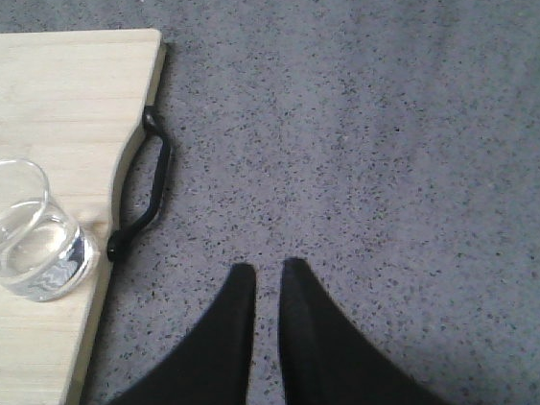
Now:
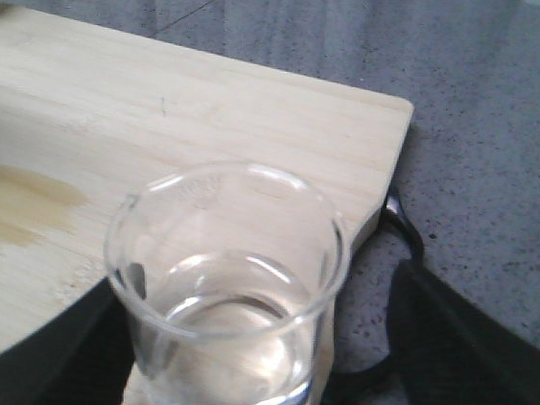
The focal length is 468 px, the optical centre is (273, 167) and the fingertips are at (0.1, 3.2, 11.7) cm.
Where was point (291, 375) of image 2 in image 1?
[67, 238]
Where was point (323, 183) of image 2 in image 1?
[99, 121]
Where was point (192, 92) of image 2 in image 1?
out of view
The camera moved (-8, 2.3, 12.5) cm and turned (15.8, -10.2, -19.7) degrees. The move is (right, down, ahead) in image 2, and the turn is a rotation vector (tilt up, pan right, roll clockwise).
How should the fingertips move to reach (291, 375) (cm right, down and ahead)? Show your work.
In image 1: (67, 238)
Lens distortion: small
Without the rotation = (67, 238) rotated by (-15.8, 10.2, 19.7) degrees = (117, 305)
Disparity in x = 117 - 291 = -174 px
Pixels from centre = 117 - 273 = -156 px
Depth = (focal length · move right - pixels from centre · move ahead) / disparity = (468 · (-8) - (-156) · 12.5) / (-174) = (-3744 - (-1950)) / (-174) = -1794 / (-174) = 10.3 cm
Right of the camera = (x - centre x) · depth / focal length = (291 - 273) · 10.3 / 468 = 0.4 cm
Down from the camera = (y - centre y) · depth / focal length = (375 - 167) · 10.3 / 468 = 4.6 cm
From the fingertips = (right, down, depth) - fingertips = (0.4, 4.6, 10.3) - (0.1, 3.2, 11.7) = (0.3, 1.4, -1.4) cm
Between the fingers? yes
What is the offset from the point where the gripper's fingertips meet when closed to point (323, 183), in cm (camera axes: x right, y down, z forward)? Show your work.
In image 1: (99, 121)
Lens distortion: small
Without the rotation = (99, 121) rotated by (-15.8, 10.2, 19.7) degrees = (191, 208)
Disparity in x = 191 - 323 = -132 px
Pixels from centre = 191 - 273 = -82 px
Depth = (focal length · move right - pixels from centre · move ahead) / disparity = (468 · (-8) - (-82) · 12.5) / (-132) = (-3744 - (-1025)) / (-132) = -2719 / (-132) = 20.6 cm
Right of the camera = (x - centre x) · depth / focal length = (323 - 273) · 20.6 / 468 = 2.2 cm
Down from the camera = (y - centre y) · depth / focal length = (183 - 167) · 20.6 / 468 = 0.7 cm
From the fingertips = (right, down, depth) - fingertips = (2.2, 0.7, 20.6) - (0.1, 3.2, 11.7) = (2.1, -2.5, 8.9) cm
Between the fingers? no
